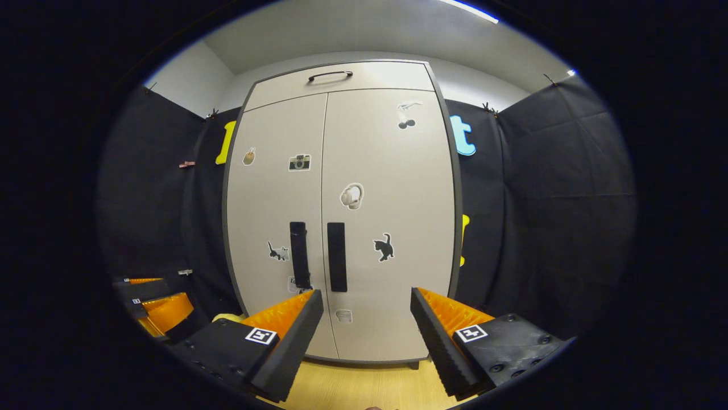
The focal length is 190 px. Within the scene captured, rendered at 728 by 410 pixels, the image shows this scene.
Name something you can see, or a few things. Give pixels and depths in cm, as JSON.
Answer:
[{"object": "cabinet", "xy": [341, 217], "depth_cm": 33.2}]

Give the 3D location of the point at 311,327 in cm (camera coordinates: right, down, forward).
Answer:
(-3.8, 9.5, 10.0)

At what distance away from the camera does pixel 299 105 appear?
1.131 ft

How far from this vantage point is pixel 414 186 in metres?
0.323

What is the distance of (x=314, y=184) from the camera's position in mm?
336

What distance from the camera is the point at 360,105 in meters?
0.333

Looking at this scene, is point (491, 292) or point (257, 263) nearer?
point (257, 263)

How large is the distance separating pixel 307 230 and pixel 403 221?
0.183 m

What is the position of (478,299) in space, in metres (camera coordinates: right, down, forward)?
(0.664, 0.599, 0.788)

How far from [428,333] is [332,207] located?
28.4 cm

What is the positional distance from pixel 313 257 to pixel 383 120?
0.340m

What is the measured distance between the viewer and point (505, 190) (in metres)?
0.754

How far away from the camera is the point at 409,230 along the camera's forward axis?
0.323m

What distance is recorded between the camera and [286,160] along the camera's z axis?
342mm

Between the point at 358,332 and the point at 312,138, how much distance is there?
1.625ft

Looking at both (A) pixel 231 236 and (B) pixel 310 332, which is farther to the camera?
(A) pixel 231 236

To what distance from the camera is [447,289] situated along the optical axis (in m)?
0.316

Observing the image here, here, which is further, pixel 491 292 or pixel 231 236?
pixel 491 292
